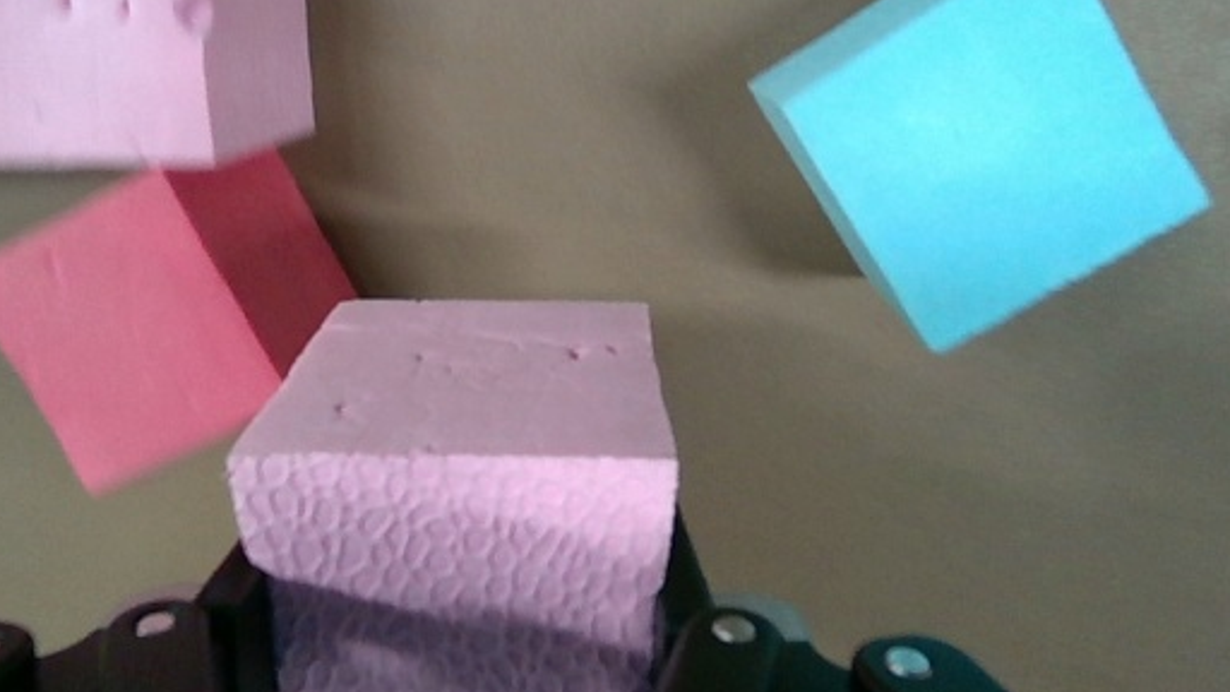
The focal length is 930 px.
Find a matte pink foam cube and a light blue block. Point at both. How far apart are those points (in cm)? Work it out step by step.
Matte pink foam cube: pixel (152, 315), depth ≈ 20.8 cm
Light blue block: pixel (974, 130), depth ≈ 17.8 cm
Offset across the image ≈ 17.4 cm
Depth offset = 20.8 - 17.8 = 3.0 cm
Straight-line distance = sqrt(offset across the image^2 + depth offset^2) = sqrt(17.4^2 + 3.0^2) = 17.7 cm
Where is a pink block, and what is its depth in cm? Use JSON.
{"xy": [121, 10], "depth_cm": 19.5}
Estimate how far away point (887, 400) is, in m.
0.251
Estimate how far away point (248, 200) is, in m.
0.229
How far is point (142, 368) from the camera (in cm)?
21.2
